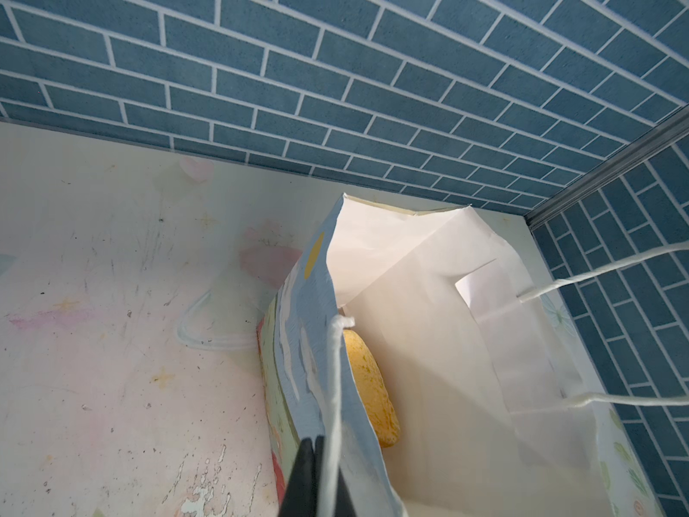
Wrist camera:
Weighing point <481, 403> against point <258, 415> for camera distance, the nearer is point <481, 403>.
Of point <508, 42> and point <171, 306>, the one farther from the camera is point <508, 42>.
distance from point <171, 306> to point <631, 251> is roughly 0.902 m
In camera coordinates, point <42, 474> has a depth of 0.231 m.
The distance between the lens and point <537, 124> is 0.590 m.
